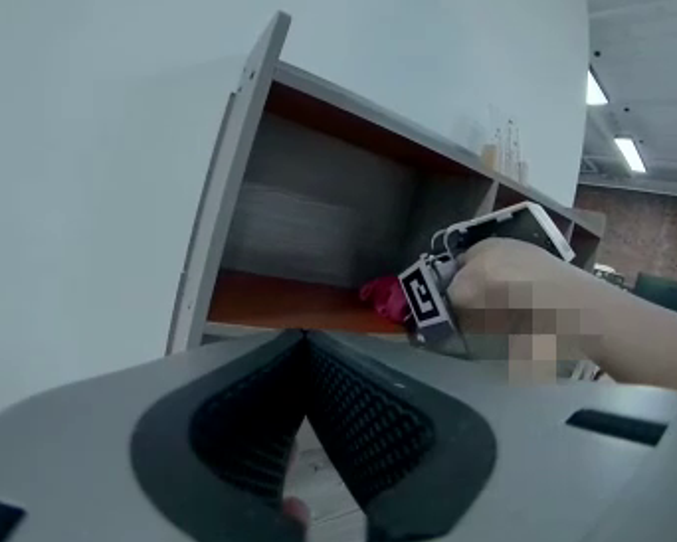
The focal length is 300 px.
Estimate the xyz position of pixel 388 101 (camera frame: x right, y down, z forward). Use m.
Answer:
(0.079, -0.243, 0.386)

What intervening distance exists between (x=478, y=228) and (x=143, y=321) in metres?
0.398

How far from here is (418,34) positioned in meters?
0.370

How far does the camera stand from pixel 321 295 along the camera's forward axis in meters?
0.394

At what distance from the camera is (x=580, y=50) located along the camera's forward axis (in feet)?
2.100

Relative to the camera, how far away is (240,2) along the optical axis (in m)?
0.248

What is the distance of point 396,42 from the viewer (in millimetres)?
359

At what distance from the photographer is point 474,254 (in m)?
0.264

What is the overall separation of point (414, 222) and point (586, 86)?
0.886m

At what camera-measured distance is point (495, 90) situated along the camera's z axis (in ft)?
1.600

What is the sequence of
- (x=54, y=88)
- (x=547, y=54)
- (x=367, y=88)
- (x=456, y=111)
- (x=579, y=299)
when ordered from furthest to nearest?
(x=547, y=54), (x=456, y=111), (x=367, y=88), (x=54, y=88), (x=579, y=299)

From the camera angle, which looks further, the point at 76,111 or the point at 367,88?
the point at 367,88

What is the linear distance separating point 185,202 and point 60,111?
0.589ft

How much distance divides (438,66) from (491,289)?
40.2cm

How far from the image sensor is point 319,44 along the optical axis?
311 millimetres

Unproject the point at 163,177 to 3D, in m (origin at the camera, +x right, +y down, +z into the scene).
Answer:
(-0.199, -0.098, 0.292)

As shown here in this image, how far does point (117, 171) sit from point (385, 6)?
0.439 meters

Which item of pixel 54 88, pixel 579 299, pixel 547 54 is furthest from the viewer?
pixel 547 54

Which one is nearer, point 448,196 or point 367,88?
point 367,88

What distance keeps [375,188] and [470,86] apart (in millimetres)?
285

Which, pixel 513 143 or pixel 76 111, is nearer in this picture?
pixel 76 111

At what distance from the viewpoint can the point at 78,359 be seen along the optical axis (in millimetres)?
321

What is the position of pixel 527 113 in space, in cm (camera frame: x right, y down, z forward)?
(44.4, -33.0, 55.9)
